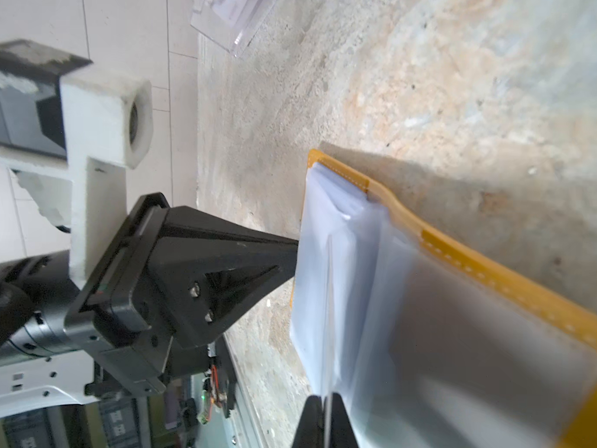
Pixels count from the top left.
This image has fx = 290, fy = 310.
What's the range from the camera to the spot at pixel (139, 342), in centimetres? about 13.9 centimetres
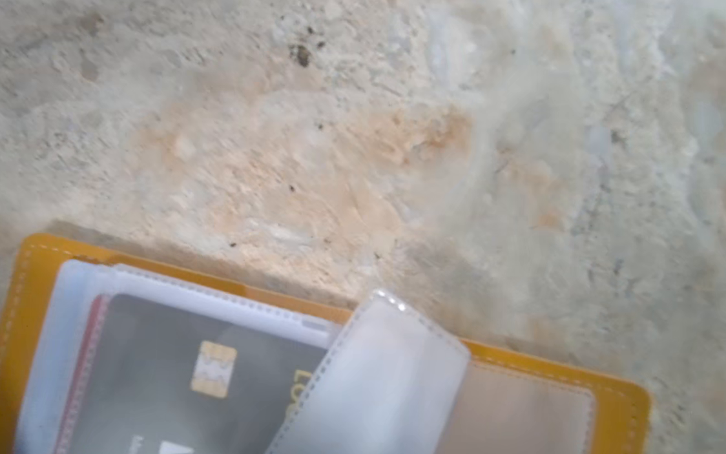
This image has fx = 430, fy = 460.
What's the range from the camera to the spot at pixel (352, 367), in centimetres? about 9.9 centimetres
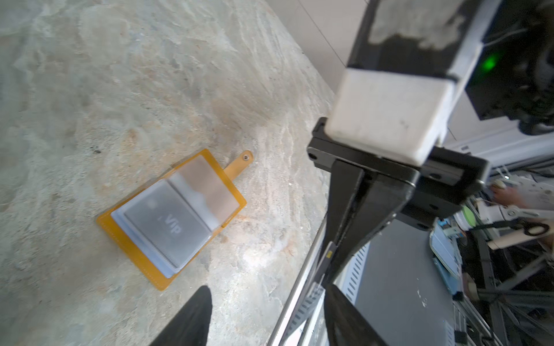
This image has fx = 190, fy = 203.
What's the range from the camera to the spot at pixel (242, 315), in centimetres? about 26.5 centimetres
